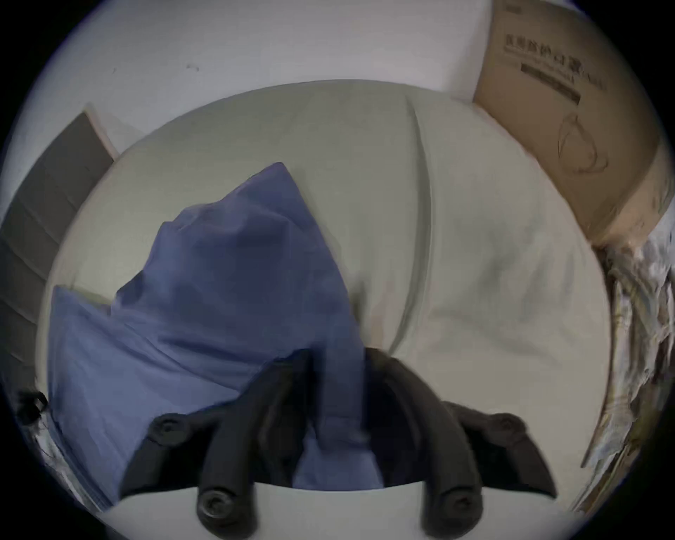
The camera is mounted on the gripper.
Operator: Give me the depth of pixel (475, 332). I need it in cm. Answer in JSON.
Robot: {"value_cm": 11.1}
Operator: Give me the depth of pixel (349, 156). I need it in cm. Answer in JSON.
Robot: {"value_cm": 19.1}
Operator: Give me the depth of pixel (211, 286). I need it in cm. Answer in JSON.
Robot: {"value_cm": 12.4}
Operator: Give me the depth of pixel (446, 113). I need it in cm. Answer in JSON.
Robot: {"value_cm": 29.3}
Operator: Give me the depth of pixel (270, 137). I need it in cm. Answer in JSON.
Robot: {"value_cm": 22.0}
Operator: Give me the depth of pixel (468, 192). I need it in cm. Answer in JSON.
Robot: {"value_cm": 17.0}
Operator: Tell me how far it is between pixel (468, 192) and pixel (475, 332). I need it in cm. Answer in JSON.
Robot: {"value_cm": 14.4}
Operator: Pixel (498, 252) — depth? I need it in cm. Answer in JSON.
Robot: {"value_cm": 13.9}
